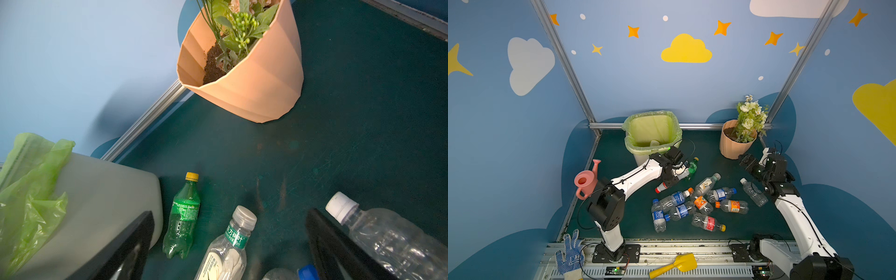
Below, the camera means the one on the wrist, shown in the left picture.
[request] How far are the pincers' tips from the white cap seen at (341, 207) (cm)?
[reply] 17.7 cm
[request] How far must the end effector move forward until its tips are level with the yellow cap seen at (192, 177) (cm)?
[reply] 22.4 cm
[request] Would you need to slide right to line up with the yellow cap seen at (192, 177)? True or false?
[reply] False
